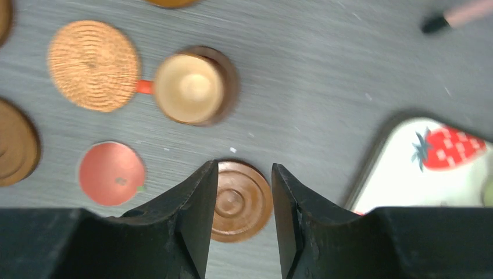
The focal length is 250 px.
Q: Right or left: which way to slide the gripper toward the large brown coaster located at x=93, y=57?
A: My answer: left.
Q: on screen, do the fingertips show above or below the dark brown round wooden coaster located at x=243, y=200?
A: The fingertips appear above the dark brown round wooden coaster located at x=243, y=200 in the shot.
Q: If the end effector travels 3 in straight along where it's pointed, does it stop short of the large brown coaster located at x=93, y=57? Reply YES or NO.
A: YES
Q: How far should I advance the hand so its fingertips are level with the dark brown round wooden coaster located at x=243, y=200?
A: The dark brown round wooden coaster located at x=243, y=200 is 5.9 cm ahead.
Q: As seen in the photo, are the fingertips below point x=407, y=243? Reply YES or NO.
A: NO.
